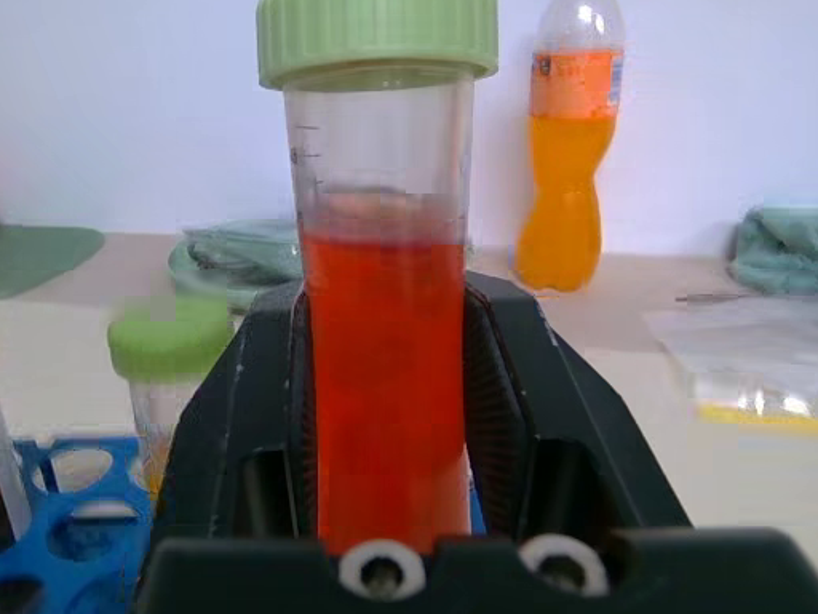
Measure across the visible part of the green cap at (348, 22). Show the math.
Physical span ≈ 2.9 cm
Endpoints: (258, 28), (495, 14)
Span in the image = √((495 − 258)² + (28 − 14)²) = 237 px
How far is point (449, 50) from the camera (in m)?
0.07
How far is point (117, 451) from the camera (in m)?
0.23
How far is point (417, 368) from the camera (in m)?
0.09
